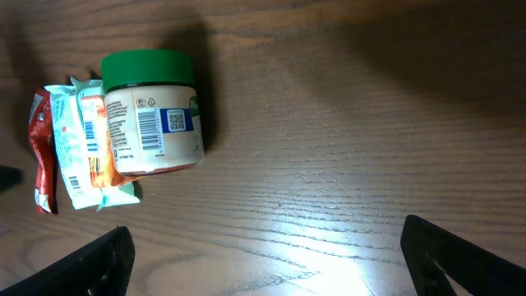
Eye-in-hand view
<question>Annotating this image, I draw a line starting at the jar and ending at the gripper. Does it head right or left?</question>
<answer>right</answer>
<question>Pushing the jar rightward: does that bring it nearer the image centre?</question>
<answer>yes</answer>
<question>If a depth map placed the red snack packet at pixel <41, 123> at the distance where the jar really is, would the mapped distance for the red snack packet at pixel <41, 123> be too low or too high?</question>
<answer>too low</answer>
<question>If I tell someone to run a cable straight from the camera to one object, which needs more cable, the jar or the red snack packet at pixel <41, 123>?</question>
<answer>the red snack packet</answer>
